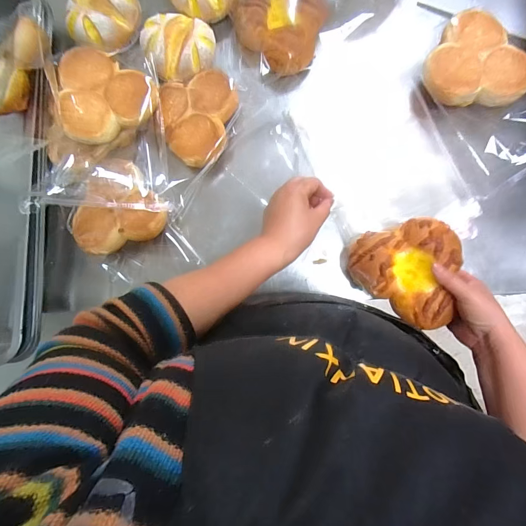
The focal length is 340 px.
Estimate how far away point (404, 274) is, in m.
0.429
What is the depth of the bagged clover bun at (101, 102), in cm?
50.6
